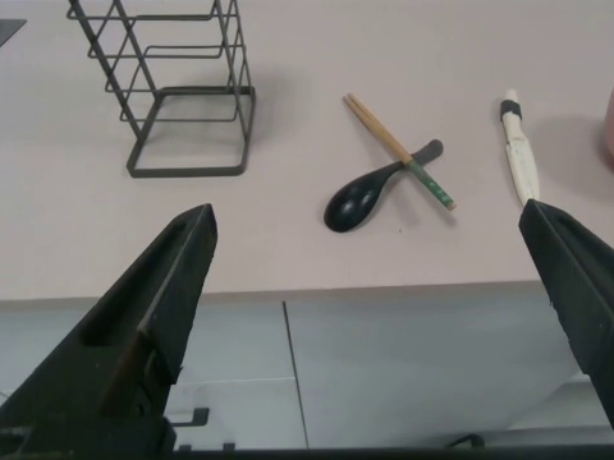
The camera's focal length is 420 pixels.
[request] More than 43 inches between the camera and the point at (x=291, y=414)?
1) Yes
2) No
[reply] 2
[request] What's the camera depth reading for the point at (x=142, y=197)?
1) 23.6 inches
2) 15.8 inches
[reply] 2
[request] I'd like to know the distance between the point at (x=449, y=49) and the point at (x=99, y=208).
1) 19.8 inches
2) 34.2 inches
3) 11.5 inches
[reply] 1
